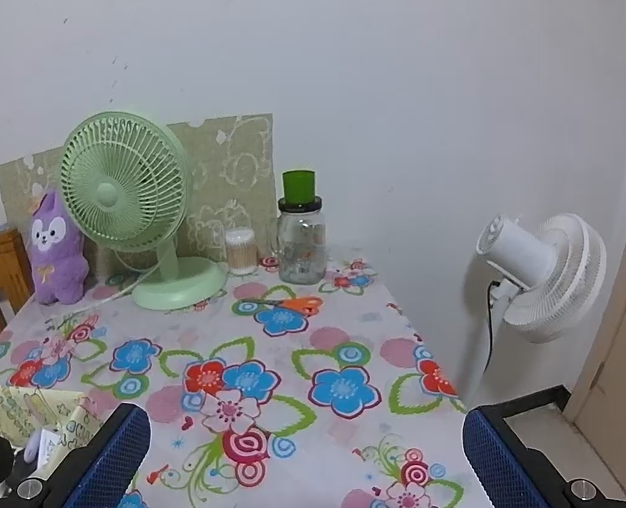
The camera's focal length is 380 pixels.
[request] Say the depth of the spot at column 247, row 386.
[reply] About 415mm
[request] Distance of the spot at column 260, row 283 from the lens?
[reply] About 651mm
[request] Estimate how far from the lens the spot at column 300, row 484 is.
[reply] About 291mm
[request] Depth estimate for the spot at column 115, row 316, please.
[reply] About 564mm
